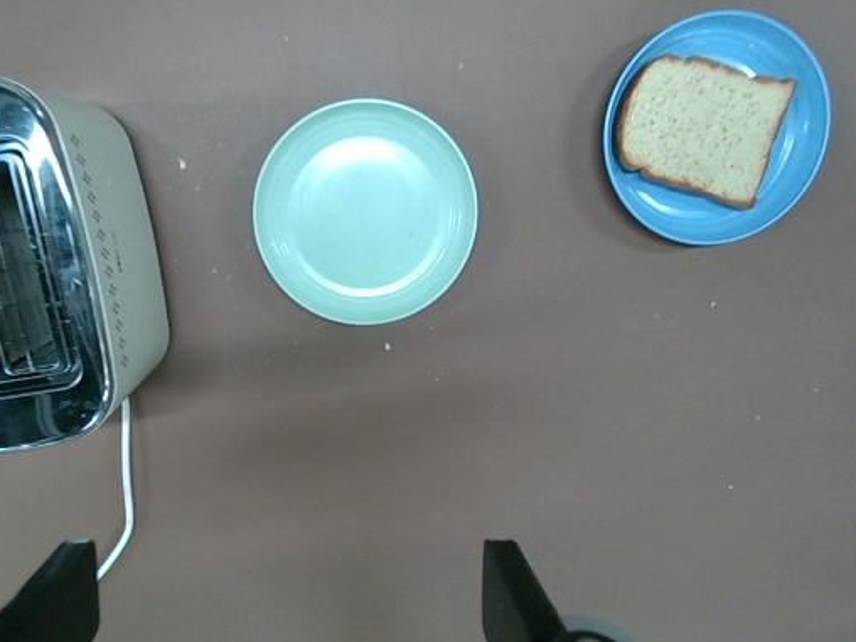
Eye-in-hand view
The slice has a width of 0.136 meters.
distance from the slice at (708, 128) to the plate at (722, 230) is roughly 0.093 meters
The slice has a depth from the camera of 0.564 meters.
The depth of the plate is 0.589 meters.
